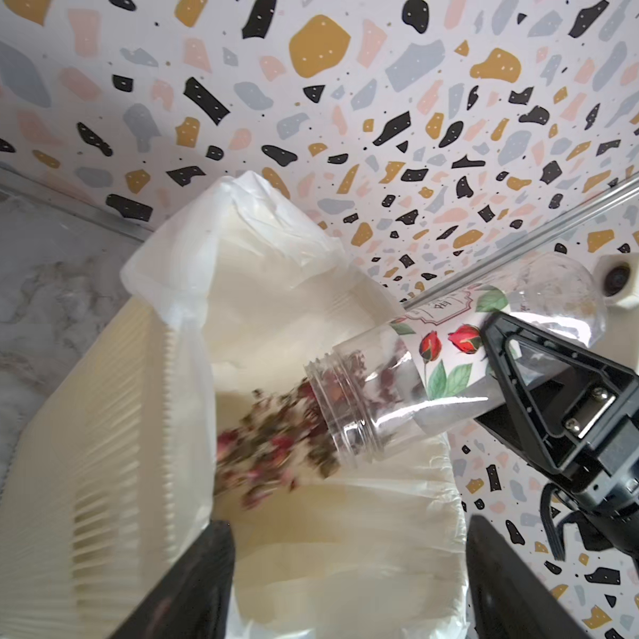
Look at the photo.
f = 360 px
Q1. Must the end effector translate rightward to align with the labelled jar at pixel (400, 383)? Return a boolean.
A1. True

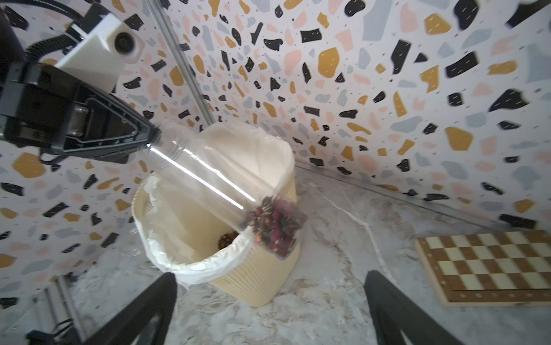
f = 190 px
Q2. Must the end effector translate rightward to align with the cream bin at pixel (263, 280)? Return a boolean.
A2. False

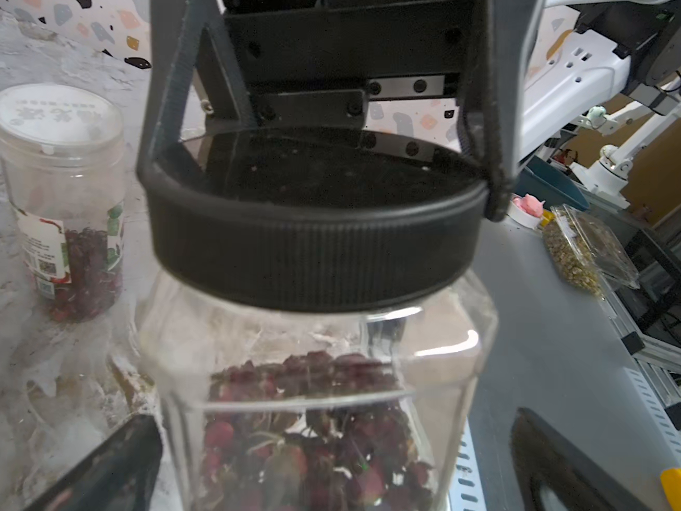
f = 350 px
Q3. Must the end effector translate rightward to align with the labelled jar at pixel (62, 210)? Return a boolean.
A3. False

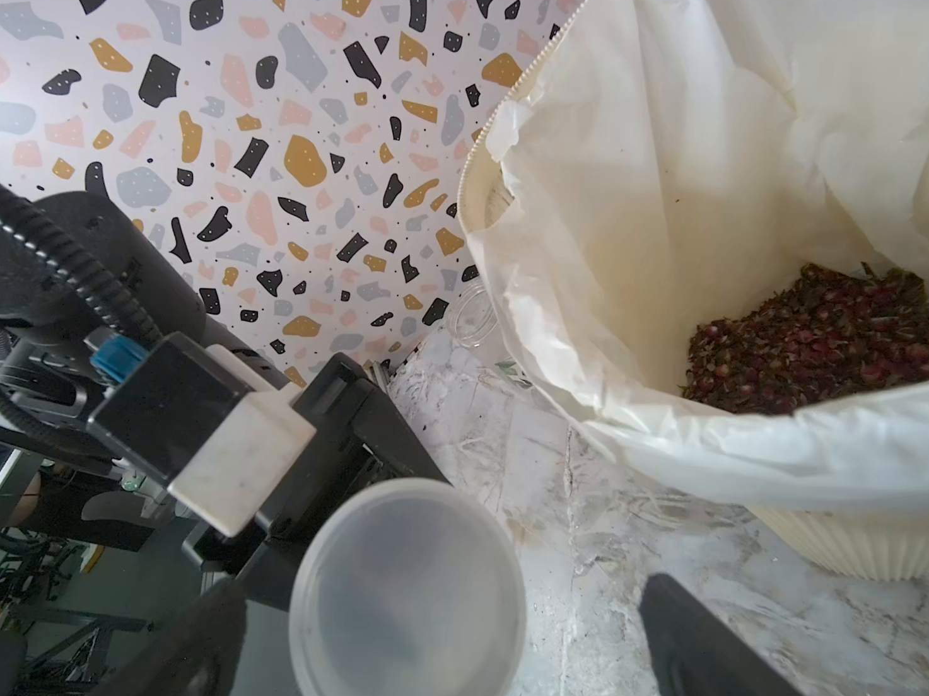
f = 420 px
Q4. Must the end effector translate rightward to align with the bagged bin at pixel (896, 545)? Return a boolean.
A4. True

